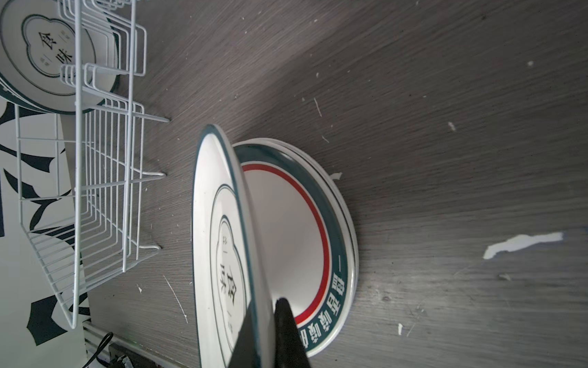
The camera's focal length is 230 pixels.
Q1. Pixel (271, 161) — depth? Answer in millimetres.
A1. 179 millimetres

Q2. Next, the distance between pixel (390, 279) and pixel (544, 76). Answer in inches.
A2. 5.5 inches

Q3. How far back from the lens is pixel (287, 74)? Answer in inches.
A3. 8.2 inches

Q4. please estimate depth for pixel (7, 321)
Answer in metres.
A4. 0.482 metres

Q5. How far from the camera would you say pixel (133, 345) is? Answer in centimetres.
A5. 43.4 centimetres

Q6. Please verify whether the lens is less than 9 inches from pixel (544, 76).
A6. yes

